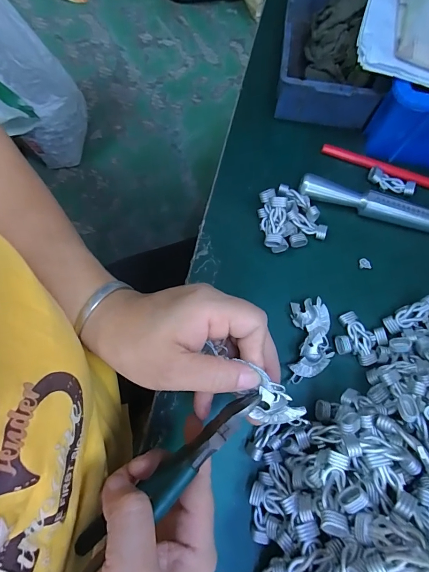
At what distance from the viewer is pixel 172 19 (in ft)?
4.266

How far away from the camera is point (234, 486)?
0.266m

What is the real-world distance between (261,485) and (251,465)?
19mm

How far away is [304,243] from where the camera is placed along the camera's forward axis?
309 millimetres

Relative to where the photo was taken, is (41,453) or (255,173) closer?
(41,453)

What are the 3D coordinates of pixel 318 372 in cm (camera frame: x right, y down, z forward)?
(8.7, 7.2, 28.5)

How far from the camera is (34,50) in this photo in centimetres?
91.4

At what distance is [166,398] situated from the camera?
277 millimetres

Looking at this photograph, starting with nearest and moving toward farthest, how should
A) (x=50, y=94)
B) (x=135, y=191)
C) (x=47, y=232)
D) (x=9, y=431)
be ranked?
1. (x=9, y=431)
2. (x=47, y=232)
3. (x=50, y=94)
4. (x=135, y=191)

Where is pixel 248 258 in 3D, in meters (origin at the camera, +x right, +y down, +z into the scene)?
(0.031, -0.025, 0.314)

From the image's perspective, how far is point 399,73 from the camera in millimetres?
257

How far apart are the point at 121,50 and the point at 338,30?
4.158 feet

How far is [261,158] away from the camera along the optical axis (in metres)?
0.344

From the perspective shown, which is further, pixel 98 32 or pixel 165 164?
pixel 98 32

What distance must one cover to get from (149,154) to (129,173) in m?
0.096

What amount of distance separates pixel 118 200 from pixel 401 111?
97.8 centimetres

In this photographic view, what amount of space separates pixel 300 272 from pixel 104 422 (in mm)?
211

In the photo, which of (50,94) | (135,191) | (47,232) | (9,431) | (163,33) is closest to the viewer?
(9,431)

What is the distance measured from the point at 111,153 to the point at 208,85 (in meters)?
0.414

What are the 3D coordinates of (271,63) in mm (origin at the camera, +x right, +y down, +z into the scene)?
(61, -236, 362)

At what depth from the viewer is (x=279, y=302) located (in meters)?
0.304

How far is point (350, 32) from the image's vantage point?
0.304 metres

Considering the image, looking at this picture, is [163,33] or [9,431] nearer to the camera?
[9,431]
